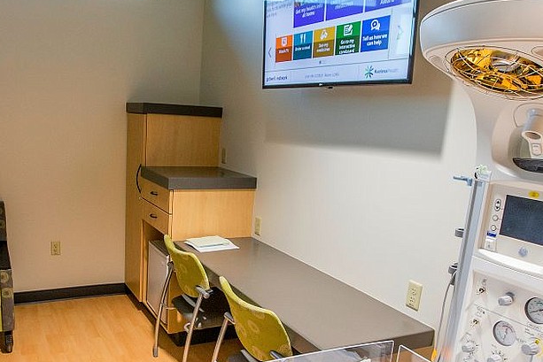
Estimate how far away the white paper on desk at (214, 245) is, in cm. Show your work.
Opposite edges: (184, 241), (238, 249)
Real size ≈ 31.3 cm
Apparent size = √((238 − 184)² + (249 − 241)²) = 55 px
Focal length ≈ 500 px
Distance = focal length × real size / apparent size = 500 × 31.3 / 55 = 284.5 cm
